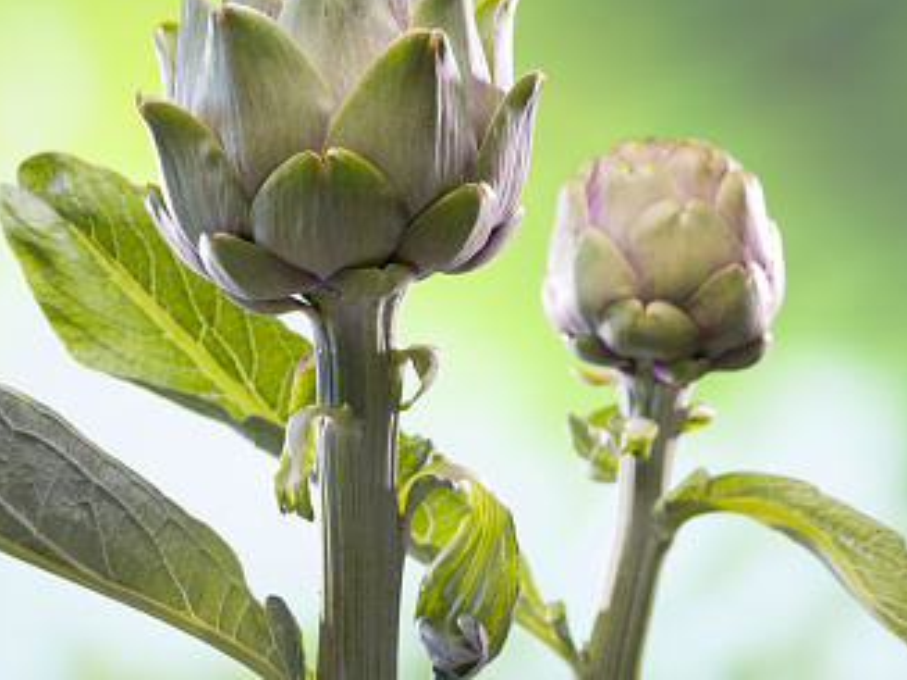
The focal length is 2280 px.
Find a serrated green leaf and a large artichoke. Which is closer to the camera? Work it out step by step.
Serrated green leaf: at (142, 301), depth ≈ 63.1 cm
Large artichoke: at (339, 123), depth ≈ 49.5 cm
Compare the depths: 49.5 < 63.1
Closer to the camera: large artichoke
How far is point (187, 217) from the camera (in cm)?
50.9
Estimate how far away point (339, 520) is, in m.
0.533
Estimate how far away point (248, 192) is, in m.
0.500
